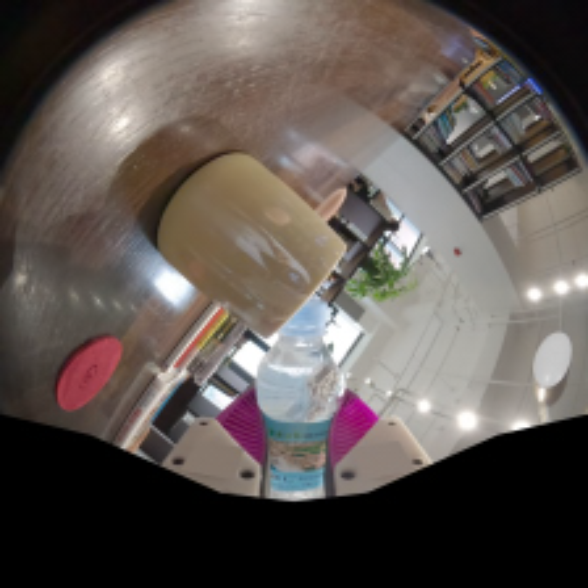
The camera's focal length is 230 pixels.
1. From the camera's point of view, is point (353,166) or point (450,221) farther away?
Point (450,221)
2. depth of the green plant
About 181 centimeters
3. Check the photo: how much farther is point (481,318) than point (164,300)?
About 295 centimeters
